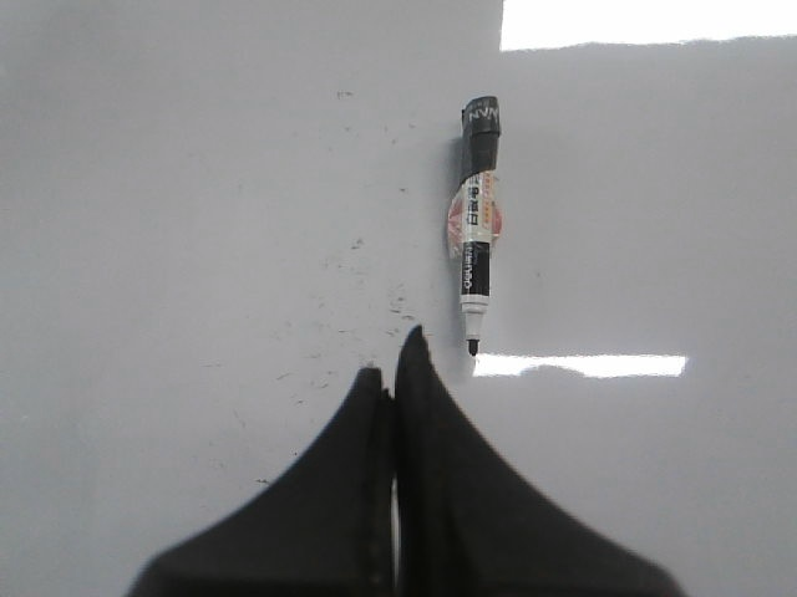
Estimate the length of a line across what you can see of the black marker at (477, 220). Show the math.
Actual span ≈ 13.9 cm
Endpoints: (473, 355), (482, 97)
Apparent span = √((482 - 473)² + (355 - 97)²) = 258 px
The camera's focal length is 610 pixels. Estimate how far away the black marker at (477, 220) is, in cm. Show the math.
Depth = focal length × actual span / apparent span = 610 × 13.9 / 258 = 32.9 cm
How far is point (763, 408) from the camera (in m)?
0.319
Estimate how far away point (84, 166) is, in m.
0.376
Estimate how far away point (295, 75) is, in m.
0.380
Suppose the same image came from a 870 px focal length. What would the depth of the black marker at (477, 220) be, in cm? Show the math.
Depth = focal length × actual span / apparent span = 870 × 13.9 / 258 = 46.9 cm
